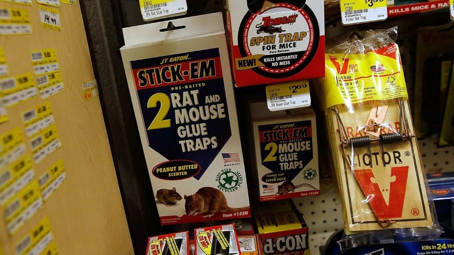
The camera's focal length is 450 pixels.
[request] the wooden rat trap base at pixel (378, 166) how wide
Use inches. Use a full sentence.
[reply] The wooden rat trap base at pixel (378, 166) has a width of 3.2 in.
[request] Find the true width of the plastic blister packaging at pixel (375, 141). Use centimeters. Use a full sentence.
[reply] The plastic blister packaging at pixel (375, 141) is approximately 8.1 cm in width.
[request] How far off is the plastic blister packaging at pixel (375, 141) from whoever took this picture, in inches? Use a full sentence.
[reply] The camera is separated from the plastic blister packaging at pixel (375, 141) by 17.3 in.
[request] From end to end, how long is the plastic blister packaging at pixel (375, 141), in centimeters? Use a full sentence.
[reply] The maximum extent of the plastic blister packaging at pixel (375, 141) is roughly 20.7 cm.
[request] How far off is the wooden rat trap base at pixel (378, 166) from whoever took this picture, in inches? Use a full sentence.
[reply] From the lens, the wooden rat trap base at pixel (378, 166) is about 17.4 in away.
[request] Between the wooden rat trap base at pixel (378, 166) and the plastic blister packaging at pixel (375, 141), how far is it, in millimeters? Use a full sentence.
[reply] The segment joining the plastic blister packaging at pixel (375, 141) and the wooden rat trap base at pixel (378, 166) has a length of 24 mm.
